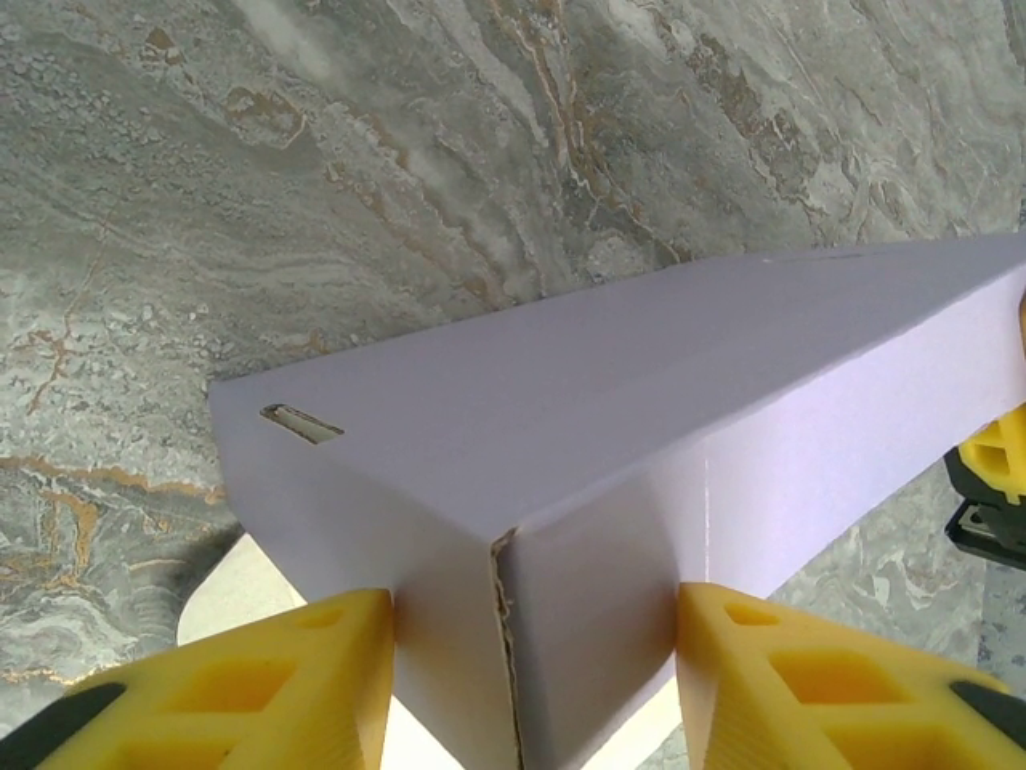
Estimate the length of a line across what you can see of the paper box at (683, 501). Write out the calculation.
True size ~ 16.7 cm
Edges: (308, 598), (980, 426)
Apparent size = sqrt((980 - 308)**2 + (598 - 426)**2) = 694 px
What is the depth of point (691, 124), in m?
0.296
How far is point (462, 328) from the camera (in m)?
0.206
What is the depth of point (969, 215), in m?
0.511
